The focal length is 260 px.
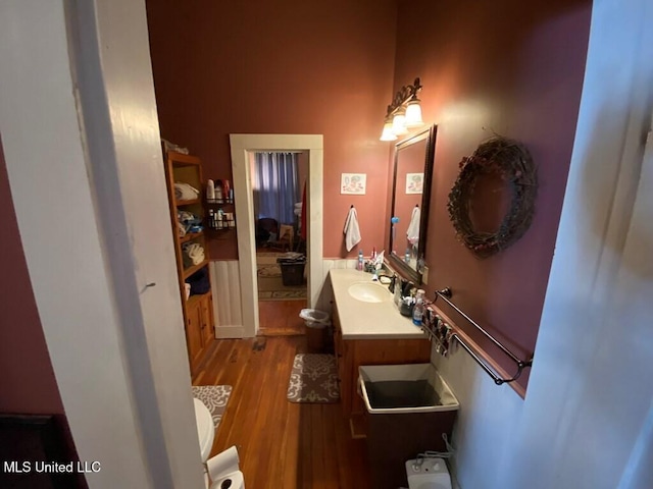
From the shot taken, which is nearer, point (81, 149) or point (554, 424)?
point (81, 149)

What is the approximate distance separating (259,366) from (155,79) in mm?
2685

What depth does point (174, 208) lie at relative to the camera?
1.90 meters

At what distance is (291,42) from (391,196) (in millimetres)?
1577

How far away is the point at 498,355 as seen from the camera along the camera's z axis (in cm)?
95

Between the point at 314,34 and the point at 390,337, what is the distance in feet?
8.16

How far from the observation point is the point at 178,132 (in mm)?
2355

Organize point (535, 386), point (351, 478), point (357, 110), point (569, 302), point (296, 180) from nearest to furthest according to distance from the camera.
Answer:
point (569, 302), point (535, 386), point (351, 478), point (357, 110), point (296, 180)

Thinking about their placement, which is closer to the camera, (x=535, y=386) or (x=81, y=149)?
(x=81, y=149)

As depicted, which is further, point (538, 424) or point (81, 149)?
point (538, 424)

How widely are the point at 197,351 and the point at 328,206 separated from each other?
1807mm

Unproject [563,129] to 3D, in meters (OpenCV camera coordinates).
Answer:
(0.64, -0.31, 0.71)

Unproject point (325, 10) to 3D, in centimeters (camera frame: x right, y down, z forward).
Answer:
(0, -197, 219)

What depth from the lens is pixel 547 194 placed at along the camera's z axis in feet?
2.50

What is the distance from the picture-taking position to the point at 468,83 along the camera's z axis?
1.15 metres

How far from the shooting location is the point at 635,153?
1.01 ft

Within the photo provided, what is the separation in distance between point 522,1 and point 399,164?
4.18 feet

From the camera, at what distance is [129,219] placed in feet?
1.11

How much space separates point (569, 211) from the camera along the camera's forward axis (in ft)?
1.31

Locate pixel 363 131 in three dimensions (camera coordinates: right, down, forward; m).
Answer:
(0.34, -1.03, 2.39)

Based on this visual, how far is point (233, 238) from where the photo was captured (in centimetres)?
259

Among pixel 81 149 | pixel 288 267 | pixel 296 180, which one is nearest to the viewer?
pixel 81 149

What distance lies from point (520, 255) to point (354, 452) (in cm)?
149
